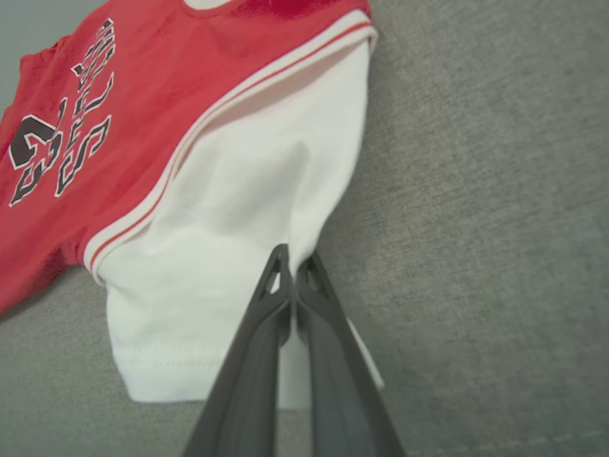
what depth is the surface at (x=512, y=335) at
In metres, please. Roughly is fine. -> about 0.08 metres
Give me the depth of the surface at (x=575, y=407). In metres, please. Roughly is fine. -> about 0.07 metres
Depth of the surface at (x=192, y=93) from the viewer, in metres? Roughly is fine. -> about 0.14 metres
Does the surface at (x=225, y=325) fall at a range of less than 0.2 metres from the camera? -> yes
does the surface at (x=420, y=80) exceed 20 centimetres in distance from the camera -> no
